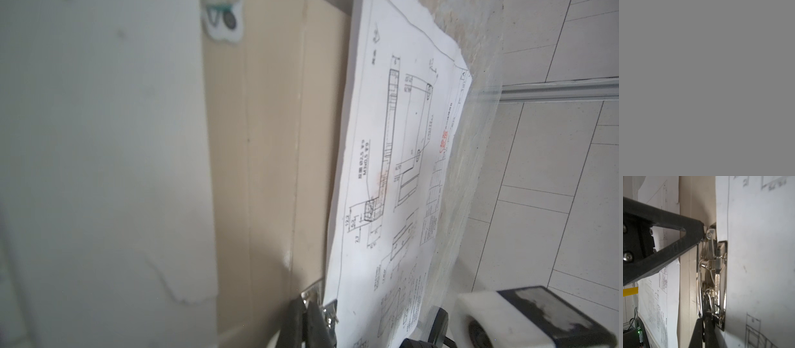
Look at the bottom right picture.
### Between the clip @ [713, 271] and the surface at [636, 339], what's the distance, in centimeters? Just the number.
46.1

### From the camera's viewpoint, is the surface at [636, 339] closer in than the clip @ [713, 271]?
No

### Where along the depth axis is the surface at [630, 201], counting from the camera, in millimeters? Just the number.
78

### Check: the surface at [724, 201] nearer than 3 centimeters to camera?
No

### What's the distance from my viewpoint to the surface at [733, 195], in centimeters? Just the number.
6.4

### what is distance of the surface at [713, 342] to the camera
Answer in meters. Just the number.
0.061

